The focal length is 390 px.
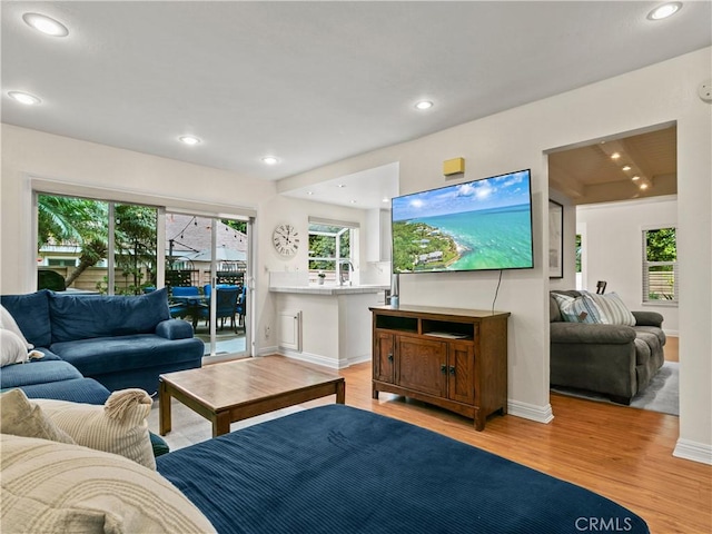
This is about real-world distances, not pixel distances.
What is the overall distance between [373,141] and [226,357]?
3224 mm

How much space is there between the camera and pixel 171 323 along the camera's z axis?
3.66 metres

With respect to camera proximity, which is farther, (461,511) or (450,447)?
(450,447)

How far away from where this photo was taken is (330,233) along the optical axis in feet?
21.6

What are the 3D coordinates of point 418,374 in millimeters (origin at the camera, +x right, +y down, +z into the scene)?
(501, 855, 3068)

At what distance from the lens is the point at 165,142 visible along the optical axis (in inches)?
150

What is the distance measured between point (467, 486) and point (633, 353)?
9.41 feet

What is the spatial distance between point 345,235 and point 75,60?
473cm

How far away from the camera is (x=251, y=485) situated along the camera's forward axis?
3.45ft

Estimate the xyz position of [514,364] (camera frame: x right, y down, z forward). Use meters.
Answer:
(1.24, 0.76, 3.01)

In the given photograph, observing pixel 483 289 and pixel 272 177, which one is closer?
pixel 483 289

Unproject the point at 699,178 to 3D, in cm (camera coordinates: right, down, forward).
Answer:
(199, -51, 224)

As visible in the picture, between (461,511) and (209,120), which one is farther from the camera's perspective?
(209,120)

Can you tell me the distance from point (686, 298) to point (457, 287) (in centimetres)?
153

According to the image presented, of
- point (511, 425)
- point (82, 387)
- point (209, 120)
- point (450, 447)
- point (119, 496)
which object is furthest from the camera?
point (209, 120)

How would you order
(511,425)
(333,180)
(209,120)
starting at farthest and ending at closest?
(333,180), (209,120), (511,425)

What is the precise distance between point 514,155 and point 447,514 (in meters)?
2.75

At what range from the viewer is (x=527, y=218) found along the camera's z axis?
9.25 feet

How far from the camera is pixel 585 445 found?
2416 mm

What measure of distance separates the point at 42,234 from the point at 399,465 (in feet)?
13.4

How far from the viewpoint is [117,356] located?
10.0 feet

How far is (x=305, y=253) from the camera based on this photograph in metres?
5.76

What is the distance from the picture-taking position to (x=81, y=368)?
2893mm
